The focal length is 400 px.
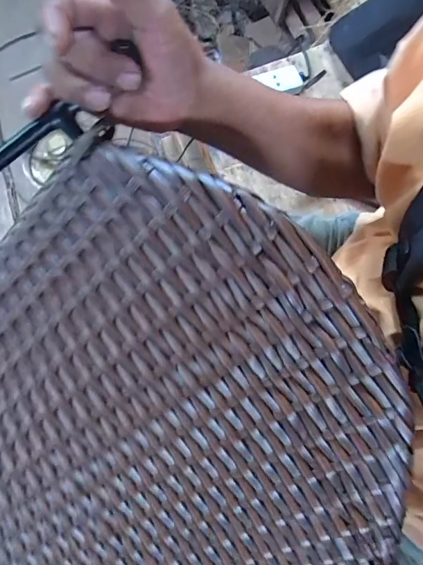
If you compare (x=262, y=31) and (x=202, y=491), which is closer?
(x=202, y=491)

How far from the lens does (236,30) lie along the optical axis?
48.81 inches

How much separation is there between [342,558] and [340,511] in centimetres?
3.9

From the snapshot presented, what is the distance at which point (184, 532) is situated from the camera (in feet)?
1.035

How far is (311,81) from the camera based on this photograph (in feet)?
2.276

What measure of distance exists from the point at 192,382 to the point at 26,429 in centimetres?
12.4

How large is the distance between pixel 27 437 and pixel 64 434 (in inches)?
1.08

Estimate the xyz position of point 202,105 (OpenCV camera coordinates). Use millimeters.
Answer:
(-6, -122, 261)

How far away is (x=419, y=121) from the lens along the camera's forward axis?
245mm

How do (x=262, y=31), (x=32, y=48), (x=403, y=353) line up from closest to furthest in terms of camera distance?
(x=403, y=353) → (x=32, y=48) → (x=262, y=31)

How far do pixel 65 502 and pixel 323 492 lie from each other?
0.588 feet

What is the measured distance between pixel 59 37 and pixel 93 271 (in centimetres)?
14.1

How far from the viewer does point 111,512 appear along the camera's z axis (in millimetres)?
313

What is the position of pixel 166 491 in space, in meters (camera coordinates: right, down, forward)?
(-0.033, 0.141, 0.306)

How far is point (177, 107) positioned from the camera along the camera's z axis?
0.841 ft

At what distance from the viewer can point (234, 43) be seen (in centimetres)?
115.9

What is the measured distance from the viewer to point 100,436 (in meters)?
0.296

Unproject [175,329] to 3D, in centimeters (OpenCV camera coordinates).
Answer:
(-2.5, 2.8, 26.9)

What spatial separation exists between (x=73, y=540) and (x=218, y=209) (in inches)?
10.32

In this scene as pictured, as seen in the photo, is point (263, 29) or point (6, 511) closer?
point (6, 511)

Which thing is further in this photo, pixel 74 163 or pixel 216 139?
pixel 216 139

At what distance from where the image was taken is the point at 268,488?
0.302 m

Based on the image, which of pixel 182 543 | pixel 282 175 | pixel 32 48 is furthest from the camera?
pixel 32 48
